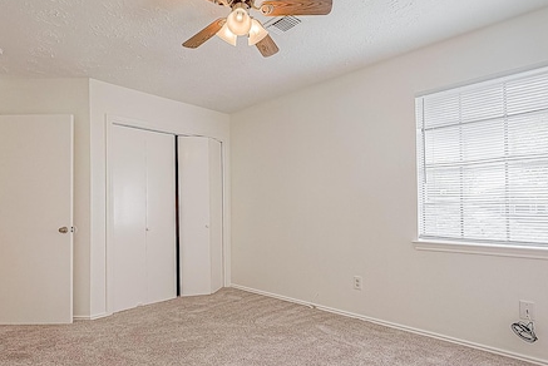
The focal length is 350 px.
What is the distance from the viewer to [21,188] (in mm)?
3225

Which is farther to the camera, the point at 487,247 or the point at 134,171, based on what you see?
the point at 134,171

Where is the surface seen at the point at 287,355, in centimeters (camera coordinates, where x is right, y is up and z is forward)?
(10, -128, 253)

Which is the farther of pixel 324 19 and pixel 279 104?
pixel 279 104

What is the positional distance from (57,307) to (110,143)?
1695 millimetres

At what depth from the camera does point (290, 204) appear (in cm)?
409

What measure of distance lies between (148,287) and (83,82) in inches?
90.8

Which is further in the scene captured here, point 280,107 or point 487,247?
point 280,107

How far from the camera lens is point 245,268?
15.1 ft

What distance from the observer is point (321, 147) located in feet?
12.4

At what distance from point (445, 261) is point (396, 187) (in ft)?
2.40

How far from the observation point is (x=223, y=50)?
9.78 feet

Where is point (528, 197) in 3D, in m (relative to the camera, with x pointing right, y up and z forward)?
(1.82, -0.11, 2.61)

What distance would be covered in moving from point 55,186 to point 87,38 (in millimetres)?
1442

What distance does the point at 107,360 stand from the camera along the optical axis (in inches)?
94.2

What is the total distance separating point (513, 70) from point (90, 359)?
12.1 ft

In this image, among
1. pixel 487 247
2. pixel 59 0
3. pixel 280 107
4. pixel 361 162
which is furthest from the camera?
pixel 280 107

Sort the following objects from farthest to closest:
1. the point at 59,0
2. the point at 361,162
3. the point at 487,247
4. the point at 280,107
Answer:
1. the point at 280,107
2. the point at 361,162
3. the point at 487,247
4. the point at 59,0

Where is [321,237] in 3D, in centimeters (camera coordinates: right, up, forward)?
(50, -59, 376)

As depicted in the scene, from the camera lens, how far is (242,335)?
292 centimetres

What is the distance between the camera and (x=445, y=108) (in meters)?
3.05

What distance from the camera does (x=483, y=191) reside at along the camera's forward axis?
9.28 feet

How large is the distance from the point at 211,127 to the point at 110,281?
228 cm
